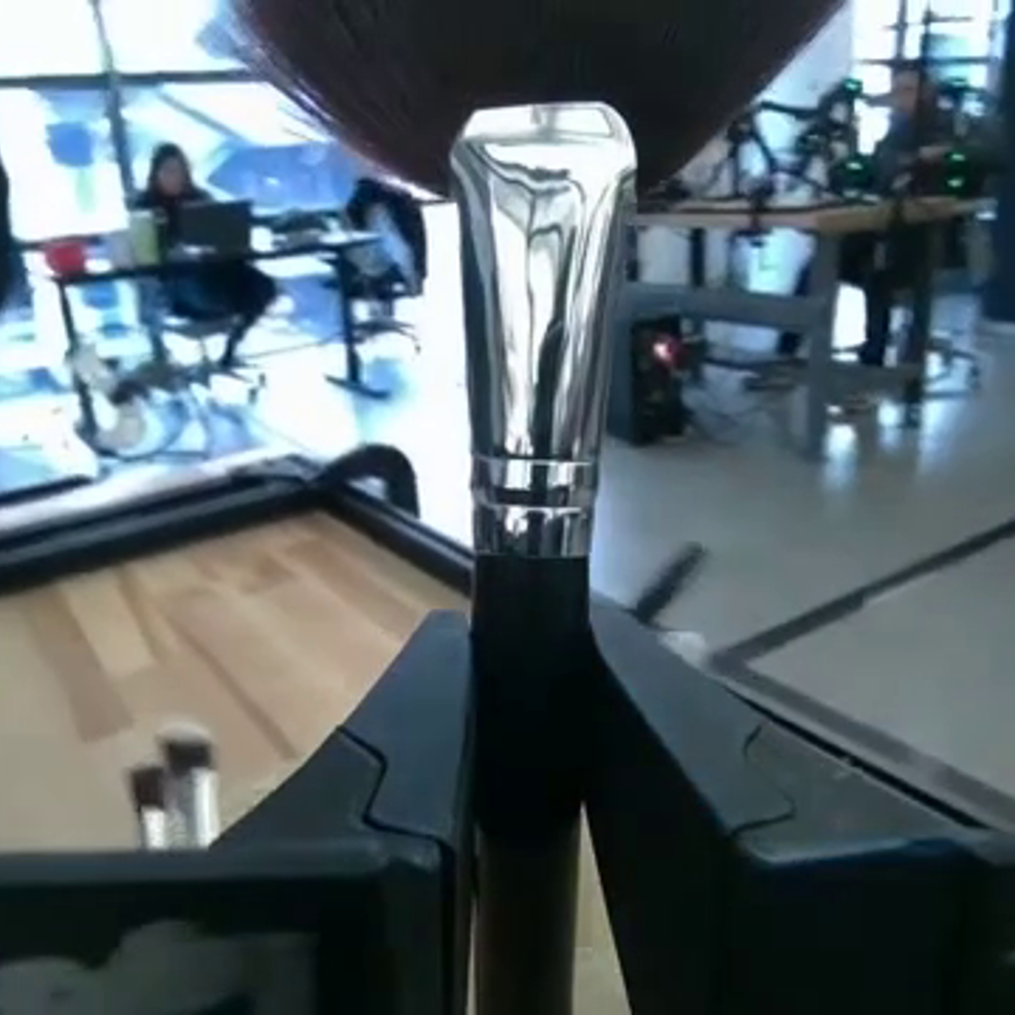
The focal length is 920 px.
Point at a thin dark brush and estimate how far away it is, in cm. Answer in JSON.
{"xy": [390, 66], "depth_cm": 9.5}
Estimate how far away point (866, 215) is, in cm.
297.6
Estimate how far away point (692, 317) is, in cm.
345.5
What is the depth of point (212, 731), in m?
0.404
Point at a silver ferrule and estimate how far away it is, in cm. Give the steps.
Location: (542, 156)
Edges: (544, 105), (544, 556)
Size in the image = 556 - 105 = 451 px
True size ≈ 4.3 cm
Distance from the camera = focal length · true size / size in the image = 920 · 4.3 / 451 = 8.8 cm
